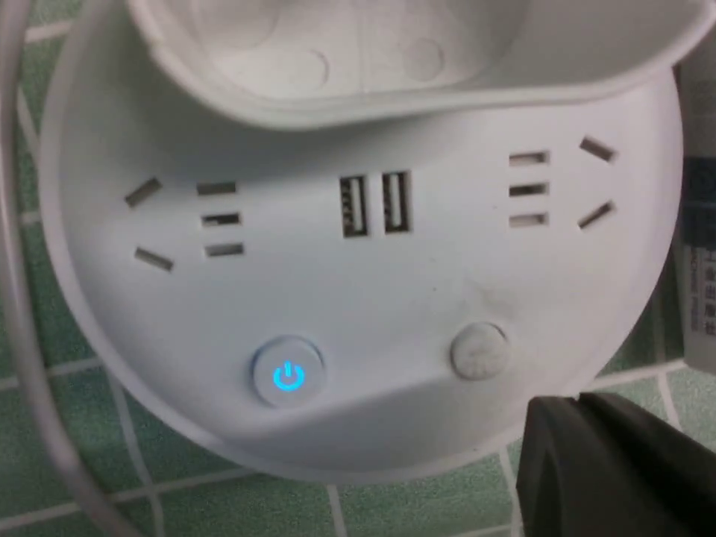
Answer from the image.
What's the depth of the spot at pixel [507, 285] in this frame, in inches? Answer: 5.7
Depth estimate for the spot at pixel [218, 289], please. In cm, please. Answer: 13.6
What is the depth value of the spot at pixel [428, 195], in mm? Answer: 137
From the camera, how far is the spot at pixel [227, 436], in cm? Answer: 14.7
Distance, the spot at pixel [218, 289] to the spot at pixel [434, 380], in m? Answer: 0.051
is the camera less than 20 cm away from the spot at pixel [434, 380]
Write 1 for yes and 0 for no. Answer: 1
